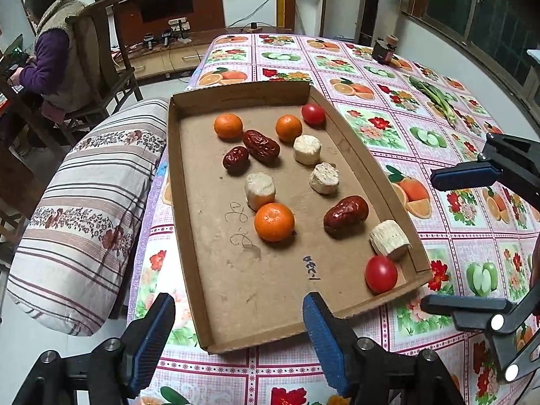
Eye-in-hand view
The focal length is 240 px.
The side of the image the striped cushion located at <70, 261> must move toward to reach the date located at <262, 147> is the right.
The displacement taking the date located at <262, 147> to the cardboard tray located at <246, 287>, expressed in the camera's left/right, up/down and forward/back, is 2 centimeters to the left, 14 centimeters down and 4 centimeters back.
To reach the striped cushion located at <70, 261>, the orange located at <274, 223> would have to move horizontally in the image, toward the left.
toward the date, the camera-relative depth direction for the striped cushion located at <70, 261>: closer
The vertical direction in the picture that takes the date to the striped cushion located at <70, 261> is down.
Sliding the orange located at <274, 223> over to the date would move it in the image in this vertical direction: up.
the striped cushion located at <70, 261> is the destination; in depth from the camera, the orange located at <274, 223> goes farther
